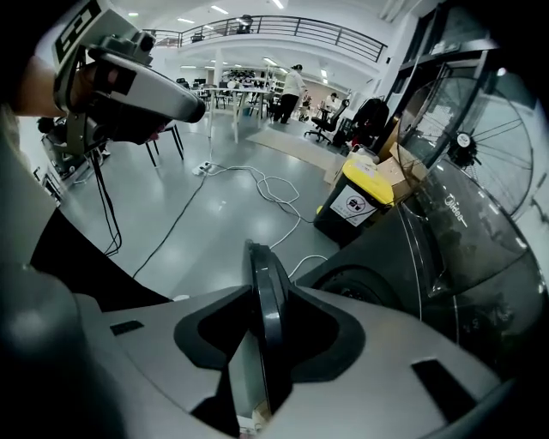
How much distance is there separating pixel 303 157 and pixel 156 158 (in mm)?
2079

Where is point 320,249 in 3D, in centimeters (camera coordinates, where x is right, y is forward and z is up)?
(38.6, 96.0, -20.0)

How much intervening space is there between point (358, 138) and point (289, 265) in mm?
2889

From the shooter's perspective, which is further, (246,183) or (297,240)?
(246,183)

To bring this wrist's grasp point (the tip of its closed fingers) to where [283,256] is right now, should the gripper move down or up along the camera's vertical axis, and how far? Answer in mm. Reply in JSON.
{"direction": "down", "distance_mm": 175}

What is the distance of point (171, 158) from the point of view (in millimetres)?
1268

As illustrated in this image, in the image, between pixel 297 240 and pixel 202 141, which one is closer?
pixel 297 240

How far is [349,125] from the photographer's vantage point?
2635 millimetres

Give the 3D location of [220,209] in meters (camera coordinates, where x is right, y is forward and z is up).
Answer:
(-0.402, 0.983, 0.110)

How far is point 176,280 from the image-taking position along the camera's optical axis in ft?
2.059

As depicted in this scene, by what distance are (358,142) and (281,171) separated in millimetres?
2055

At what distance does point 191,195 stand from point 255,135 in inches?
68.24

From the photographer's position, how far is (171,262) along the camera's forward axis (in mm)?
677

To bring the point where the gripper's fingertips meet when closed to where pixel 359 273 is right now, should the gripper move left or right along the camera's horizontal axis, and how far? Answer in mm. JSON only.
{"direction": "right", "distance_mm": 209}

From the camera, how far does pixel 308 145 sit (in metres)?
2.288

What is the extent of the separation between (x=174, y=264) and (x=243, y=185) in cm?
87.4

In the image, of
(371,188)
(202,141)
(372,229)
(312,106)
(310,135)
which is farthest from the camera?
(312,106)

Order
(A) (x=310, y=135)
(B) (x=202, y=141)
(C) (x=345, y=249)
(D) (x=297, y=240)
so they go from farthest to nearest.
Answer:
(A) (x=310, y=135)
(B) (x=202, y=141)
(D) (x=297, y=240)
(C) (x=345, y=249)

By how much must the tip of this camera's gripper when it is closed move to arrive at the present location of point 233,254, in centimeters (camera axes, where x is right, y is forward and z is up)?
(-23.2, 70.0, -14.6)

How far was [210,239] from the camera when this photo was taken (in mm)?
826

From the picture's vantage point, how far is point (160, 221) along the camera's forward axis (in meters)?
0.807

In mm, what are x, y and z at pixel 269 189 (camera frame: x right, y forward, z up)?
(-10, 1240, 337)

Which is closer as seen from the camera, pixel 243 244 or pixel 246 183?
pixel 243 244

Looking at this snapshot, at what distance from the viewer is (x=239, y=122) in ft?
7.957

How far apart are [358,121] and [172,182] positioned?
3.408 meters

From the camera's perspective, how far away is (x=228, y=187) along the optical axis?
1143 millimetres

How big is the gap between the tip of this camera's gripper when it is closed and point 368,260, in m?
0.249
